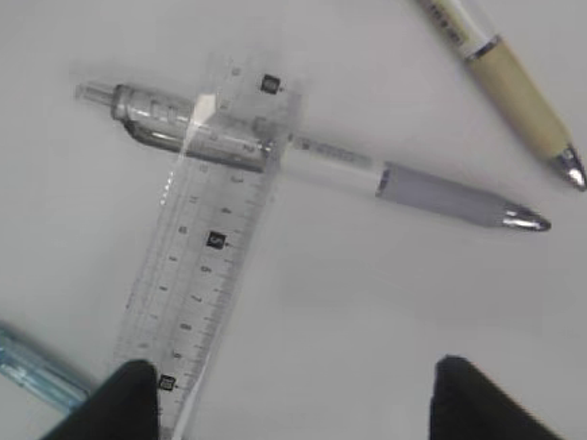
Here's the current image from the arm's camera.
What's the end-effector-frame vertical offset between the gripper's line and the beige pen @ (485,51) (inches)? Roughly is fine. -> 2 up
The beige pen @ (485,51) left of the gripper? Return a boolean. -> false
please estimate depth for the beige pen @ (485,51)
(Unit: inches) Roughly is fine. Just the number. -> 8
